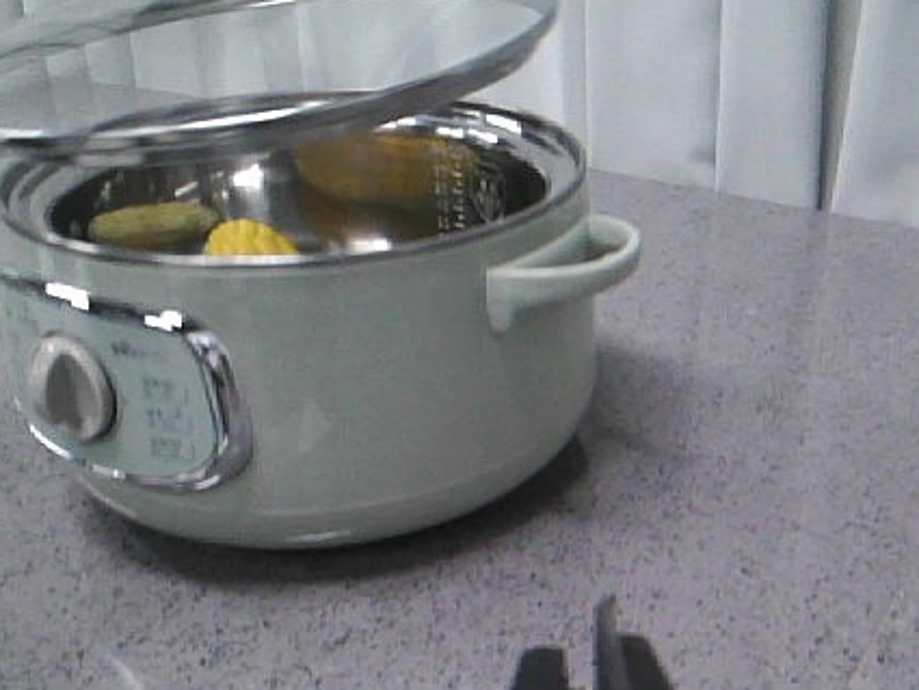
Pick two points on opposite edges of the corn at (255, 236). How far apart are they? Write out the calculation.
Actual size: about 3.7 cm
Edge pixels: (208, 238), (286, 236)
Size in pixels = sqrt((286 - 208)^2 + (238 - 236)^2) = 78 px
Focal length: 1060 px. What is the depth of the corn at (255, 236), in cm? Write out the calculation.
Distance = focal length * actual size / size in pixels = 1060 * 3.7 / 78 = 50.3 cm
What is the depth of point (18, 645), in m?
0.390
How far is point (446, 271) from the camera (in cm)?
37.1
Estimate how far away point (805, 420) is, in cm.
53.3
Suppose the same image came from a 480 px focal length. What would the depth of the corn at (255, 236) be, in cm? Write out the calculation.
Distance = focal length * actual size / size in pixels = 480 * 3.7 / 78 = 22.8 cm
